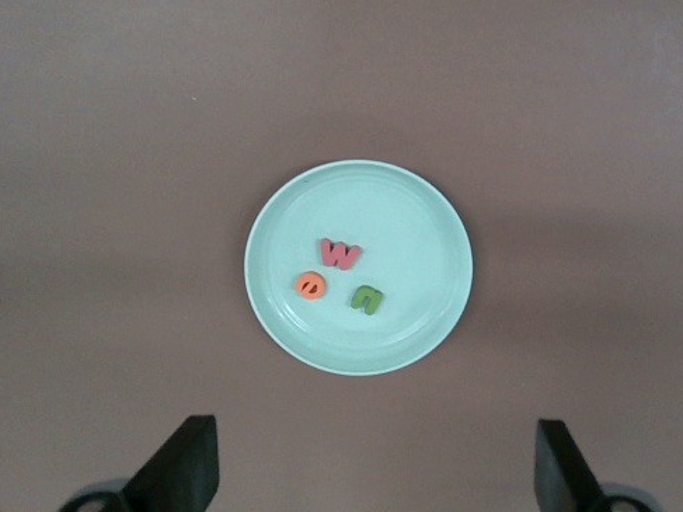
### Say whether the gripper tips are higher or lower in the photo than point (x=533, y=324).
lower

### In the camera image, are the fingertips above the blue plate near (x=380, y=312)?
no

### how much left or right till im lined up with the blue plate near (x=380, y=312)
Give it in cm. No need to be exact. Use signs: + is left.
+2

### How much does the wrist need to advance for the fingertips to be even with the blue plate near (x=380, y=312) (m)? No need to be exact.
0.34

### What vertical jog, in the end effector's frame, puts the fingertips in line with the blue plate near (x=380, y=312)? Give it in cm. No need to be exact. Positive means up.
-5

